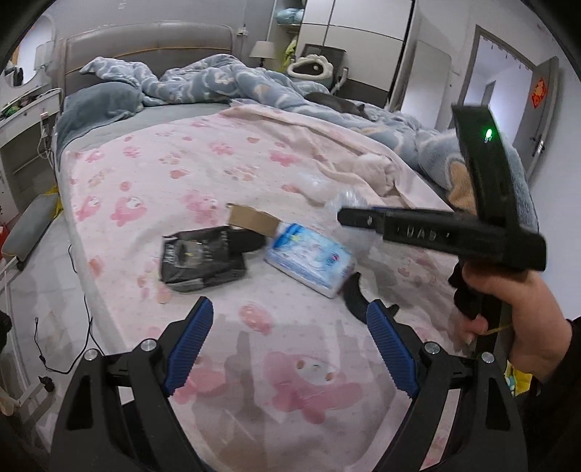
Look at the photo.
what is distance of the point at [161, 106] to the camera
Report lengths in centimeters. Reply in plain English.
The point at [161, 106] sits 69.9 cm from the camera.

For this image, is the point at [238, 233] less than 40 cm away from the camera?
yep

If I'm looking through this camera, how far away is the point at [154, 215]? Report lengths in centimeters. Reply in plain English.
The estimated depth of the point at [154, 215] from the camera is 22.3 cm.

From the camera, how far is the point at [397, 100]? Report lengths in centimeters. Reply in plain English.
The camera is separated from the point at [397, 100] by 161.9 cm.

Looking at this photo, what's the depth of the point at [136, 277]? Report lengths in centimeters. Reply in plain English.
Measured from the camera, the point at [136, 277] is 16.9 cm away.

